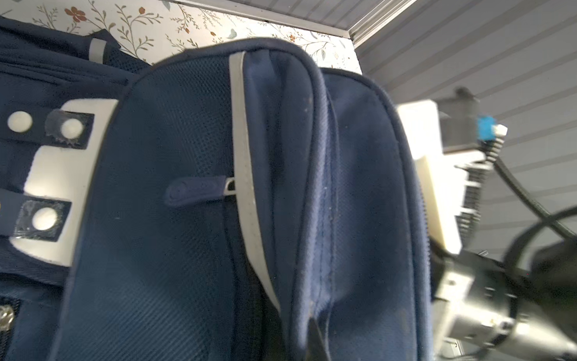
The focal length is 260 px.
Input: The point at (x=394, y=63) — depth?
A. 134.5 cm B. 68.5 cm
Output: B.
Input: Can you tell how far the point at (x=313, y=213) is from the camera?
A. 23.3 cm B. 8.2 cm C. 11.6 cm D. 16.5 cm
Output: B.
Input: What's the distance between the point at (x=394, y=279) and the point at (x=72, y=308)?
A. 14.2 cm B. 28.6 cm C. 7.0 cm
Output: A.
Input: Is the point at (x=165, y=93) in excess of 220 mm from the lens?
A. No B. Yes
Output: A.
